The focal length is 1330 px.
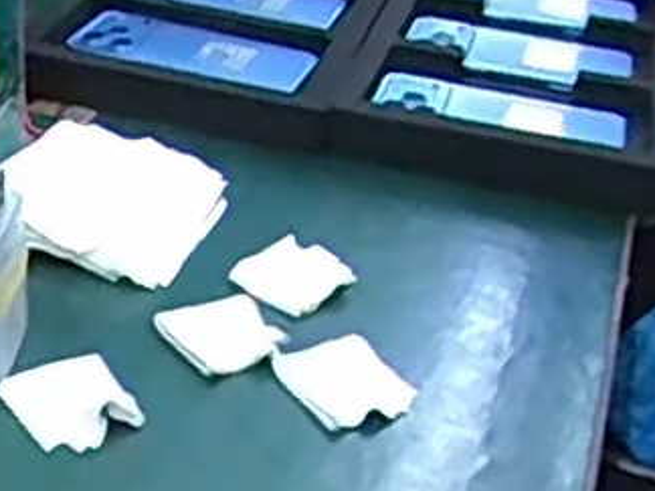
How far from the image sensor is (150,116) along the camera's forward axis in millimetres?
840

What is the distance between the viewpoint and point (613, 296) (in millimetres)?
721

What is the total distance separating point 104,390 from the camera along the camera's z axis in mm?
594

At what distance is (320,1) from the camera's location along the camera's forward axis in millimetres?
978

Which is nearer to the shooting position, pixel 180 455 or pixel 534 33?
pixel 180 455

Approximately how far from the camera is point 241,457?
586 millimetres

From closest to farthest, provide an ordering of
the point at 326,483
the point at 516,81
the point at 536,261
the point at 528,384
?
the point at 326,483 < the point at 528,384 < the point at 536,261 < the point at 516,81

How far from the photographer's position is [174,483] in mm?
563

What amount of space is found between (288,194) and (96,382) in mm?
200

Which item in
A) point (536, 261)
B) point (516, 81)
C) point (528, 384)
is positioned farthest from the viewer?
point (516, 81)

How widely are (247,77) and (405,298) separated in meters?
0.225

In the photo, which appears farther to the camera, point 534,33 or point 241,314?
point 534,33

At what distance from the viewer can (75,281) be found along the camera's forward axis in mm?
677

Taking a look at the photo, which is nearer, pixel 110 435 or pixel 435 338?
pixel 110 435

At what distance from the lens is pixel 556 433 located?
0.612 metres

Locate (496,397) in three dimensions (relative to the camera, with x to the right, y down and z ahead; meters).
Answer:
(0.079, 0.071, 0.635)

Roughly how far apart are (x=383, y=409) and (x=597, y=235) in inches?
8.59

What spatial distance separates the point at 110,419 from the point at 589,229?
32.8 cm

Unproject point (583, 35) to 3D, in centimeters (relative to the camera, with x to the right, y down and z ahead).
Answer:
(18.6, -15.3, 97.2)

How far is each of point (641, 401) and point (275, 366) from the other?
18.04 inches

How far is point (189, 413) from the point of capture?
1.988ft

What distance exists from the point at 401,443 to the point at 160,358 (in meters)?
0.120

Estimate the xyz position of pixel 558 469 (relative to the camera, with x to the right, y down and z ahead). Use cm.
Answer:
(10.1, 9.8, 59.5)
